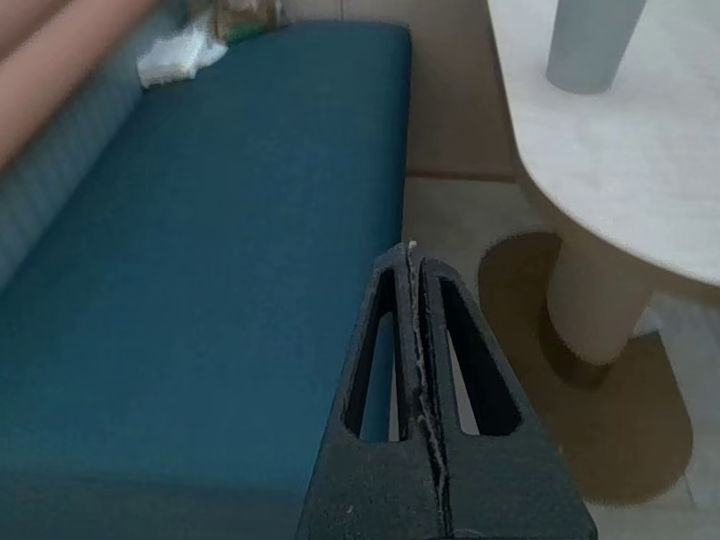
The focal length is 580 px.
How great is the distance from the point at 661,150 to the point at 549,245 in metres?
1.053

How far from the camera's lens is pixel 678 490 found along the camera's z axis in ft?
3.486

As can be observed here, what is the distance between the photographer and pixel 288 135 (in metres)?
1.002

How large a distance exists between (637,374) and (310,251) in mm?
799

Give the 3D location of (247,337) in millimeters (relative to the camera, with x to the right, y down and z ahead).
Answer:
(-131, 78, 665)

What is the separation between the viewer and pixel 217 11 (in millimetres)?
1323

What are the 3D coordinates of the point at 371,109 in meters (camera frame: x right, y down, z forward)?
(0.020, -0.294, 1.072)

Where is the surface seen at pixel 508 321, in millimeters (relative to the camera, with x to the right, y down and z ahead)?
(331, 117, 1297)

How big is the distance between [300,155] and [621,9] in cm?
57.1

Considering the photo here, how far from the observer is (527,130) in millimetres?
468

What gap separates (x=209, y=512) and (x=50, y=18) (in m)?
0.678

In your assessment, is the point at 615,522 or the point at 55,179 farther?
the point at 615,522

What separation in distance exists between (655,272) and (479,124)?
4.546 ft

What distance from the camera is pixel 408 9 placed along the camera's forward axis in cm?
146.5

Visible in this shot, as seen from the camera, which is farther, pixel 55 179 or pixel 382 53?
pixel 382 53

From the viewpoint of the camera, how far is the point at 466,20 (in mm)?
1471

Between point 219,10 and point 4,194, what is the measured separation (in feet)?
2.540

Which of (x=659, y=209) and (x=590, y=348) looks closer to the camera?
(x=659, y=209)

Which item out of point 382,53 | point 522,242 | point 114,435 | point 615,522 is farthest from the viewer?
point 522,242

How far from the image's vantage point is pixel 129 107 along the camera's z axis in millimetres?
1085

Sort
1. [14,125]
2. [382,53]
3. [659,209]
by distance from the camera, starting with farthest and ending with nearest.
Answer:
[382,53]
[14,125]
[659,209]

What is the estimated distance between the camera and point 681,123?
0.485 m

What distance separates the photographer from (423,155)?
175.7 cm
